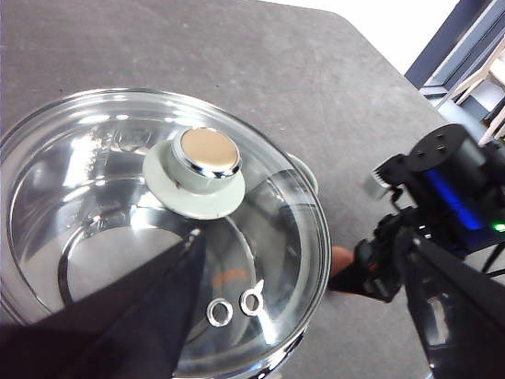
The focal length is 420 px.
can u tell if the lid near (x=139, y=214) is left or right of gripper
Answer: I'd say left.
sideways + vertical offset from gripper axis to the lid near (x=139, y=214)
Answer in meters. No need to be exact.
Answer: It's 0.15 m to the left and 0.11 m down in the gripper's frame.
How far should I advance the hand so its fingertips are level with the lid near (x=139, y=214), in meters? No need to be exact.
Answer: Still 0.23 m.
